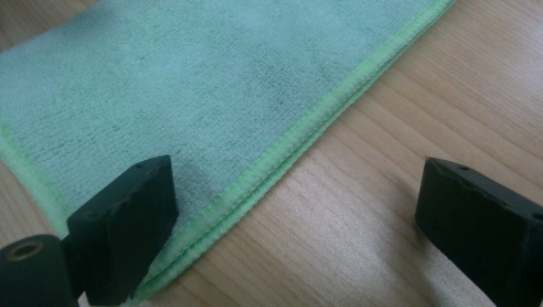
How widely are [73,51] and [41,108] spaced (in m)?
0.029

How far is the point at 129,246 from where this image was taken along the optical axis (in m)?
0.063

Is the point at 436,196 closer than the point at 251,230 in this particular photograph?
Yes

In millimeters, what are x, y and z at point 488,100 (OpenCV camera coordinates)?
(93, -23, 119)

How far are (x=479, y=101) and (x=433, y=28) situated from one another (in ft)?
0.145

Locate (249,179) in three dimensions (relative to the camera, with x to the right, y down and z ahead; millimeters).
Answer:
(-7, 9, 93)

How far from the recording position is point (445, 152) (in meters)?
0.109

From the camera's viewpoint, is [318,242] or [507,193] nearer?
[507,193]

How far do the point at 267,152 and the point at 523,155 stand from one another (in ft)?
0.331

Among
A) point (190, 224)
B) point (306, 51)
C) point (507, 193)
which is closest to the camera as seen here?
point (507, 193)

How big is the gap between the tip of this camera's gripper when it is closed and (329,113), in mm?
27

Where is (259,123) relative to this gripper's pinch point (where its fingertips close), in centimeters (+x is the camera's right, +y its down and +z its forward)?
(-1.3, -1.7, -1.3)

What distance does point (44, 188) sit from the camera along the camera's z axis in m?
0.096

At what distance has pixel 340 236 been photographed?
0.318ft

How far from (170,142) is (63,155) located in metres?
0.037

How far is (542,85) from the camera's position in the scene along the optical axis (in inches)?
4.79

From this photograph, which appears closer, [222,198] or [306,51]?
[222,198]

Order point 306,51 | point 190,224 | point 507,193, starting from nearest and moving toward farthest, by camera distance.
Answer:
1. point 507,193
2. point 190,224
3. point 306,51

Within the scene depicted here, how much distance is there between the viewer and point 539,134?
4.39 inches

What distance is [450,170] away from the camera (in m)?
0.073

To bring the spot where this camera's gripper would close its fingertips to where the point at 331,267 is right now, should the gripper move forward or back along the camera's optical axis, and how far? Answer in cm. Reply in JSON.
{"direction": "back", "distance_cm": 2.0}

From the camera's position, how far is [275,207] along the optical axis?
10.1 centimetres

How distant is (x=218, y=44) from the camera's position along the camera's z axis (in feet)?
0.385

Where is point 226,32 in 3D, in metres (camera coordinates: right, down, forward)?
(-0.020, -0.052, 0.121)

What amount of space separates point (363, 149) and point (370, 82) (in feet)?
0.106

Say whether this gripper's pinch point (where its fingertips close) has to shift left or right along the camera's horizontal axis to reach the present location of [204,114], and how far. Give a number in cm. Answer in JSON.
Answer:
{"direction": "left", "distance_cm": 3.3}
